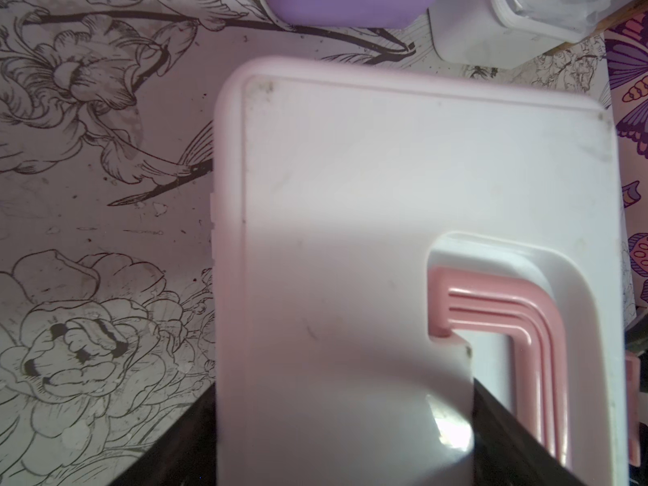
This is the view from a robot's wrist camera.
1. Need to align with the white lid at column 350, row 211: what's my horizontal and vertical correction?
Right by 0 millimetres; up by 60 millimetres
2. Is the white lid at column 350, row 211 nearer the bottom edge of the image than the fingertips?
No
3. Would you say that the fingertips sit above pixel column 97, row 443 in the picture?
Yes
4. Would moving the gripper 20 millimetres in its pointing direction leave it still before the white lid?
No
